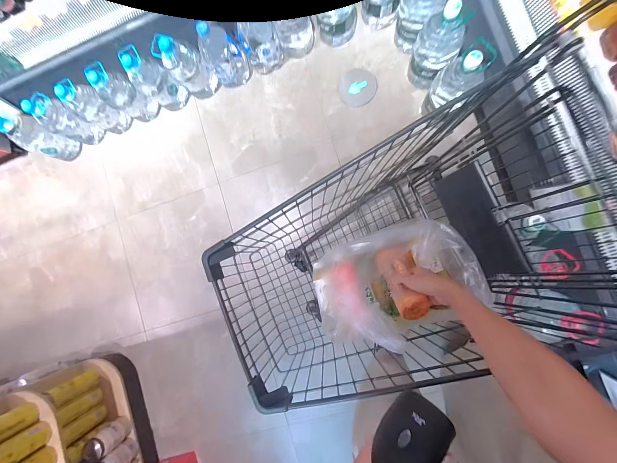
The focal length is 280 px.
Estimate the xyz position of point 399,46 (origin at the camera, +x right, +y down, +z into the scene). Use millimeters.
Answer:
(390, -795, 1205)

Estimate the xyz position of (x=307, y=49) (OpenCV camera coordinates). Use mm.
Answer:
(-5, -833, 1284)

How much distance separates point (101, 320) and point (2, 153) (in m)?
0.90

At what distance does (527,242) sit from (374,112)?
768mm

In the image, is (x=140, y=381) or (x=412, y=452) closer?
(x=412, y=452)

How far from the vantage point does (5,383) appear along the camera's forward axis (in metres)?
1.34

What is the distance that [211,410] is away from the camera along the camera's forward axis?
1340 mm

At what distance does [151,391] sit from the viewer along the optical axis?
1344mm

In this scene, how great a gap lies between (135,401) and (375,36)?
2.01 meters

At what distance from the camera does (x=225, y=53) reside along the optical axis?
1179 millimetres

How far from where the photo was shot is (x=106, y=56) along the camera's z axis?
107.6 cm

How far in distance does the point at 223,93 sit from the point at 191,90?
0.15 metres

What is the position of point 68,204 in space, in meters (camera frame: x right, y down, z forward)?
(-1.183, -0.135, 1.383)

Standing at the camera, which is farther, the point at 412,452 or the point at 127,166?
the point at 127,166

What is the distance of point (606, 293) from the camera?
0.79 meters

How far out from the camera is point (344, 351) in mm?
705

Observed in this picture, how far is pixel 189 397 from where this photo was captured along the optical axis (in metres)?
1.34

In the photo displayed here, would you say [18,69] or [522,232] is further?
[18,69]

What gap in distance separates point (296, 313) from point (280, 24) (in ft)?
3.81

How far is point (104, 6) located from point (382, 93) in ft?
3.89

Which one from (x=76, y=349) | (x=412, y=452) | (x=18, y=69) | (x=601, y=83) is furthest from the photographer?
(x=76, y=349)

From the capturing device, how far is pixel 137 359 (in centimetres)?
137.0

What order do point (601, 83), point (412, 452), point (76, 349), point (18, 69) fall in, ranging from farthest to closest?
point (76, 349), point (18, 69), point (601, 83), point (412, 452)
